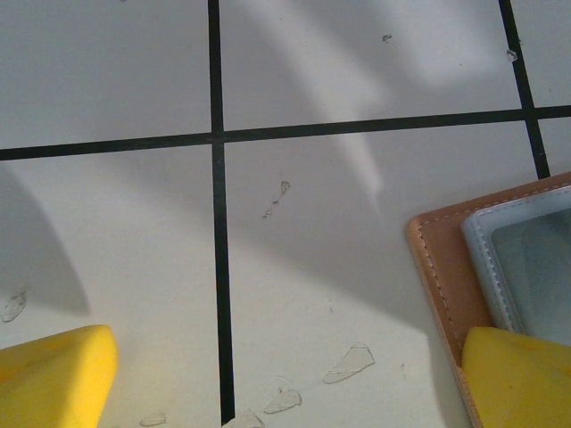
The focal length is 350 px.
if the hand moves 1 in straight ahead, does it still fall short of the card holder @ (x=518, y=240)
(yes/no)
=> No
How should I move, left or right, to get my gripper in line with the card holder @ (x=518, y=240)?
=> For the card holder @ (x=518, y=240), it's right.
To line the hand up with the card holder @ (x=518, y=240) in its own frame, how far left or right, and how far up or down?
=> Move 2.5 in right and 0.9 in up.
